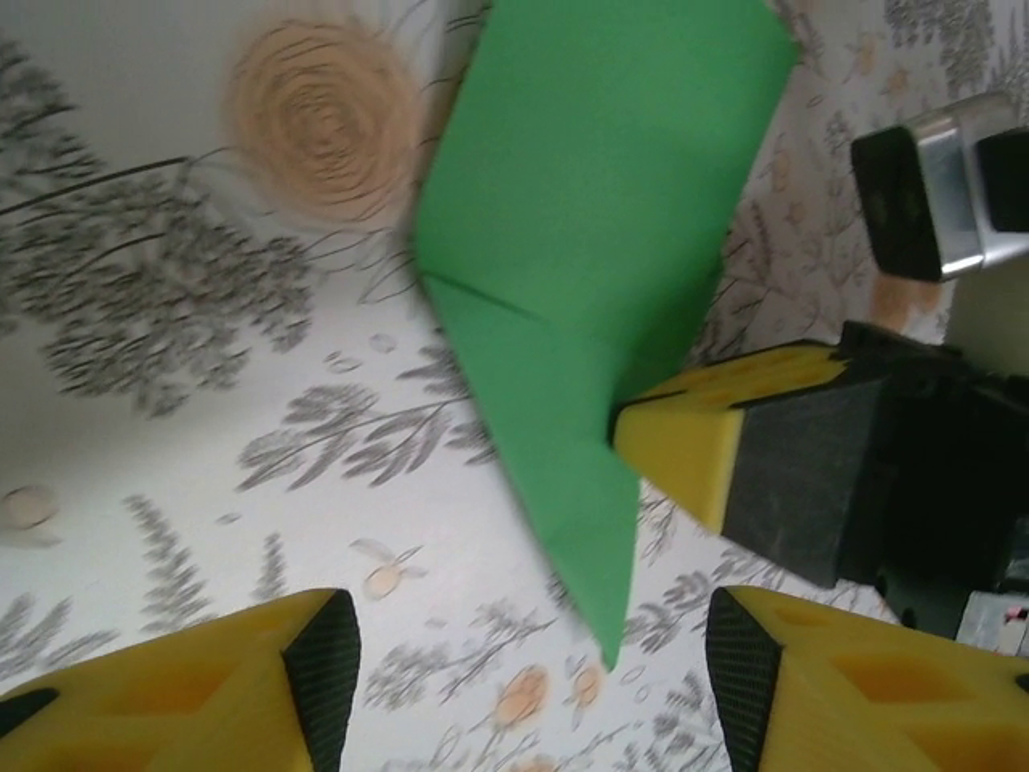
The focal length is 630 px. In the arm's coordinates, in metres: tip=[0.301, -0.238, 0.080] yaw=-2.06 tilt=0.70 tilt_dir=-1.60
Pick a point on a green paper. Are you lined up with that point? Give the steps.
Green paper: at (608, 124)
Where the gripper would land, going straight down: (359, 501)
Error right in the image ≈ 0.070 m
Error up in the image ≈ 0.090 m
Image right, in the arm's axes = (cos(yaw), sin(yaw)) = (cos(-2.06), sin(-2.06)) = (-0.470, -0.883)
Image up, in the arm's axes = (-sin(yaw), cos(yaw)) = (0.883, -0.470)
Move = error right × image right + error up × image up = 0.070 × (-0.470, -0.883) + 0.090 × (0.883, -0.470) = (0.047, -0.104) m
New position = tip + move = (0.301, -0.238) + (0.047, -0.104) = (0.348, -0.342) m
Length of the move = √(0.047² + (-0.104)²) = 0.114 m
Lined up (within 0.02 m)? 0.114 ≥ 0.02, so no
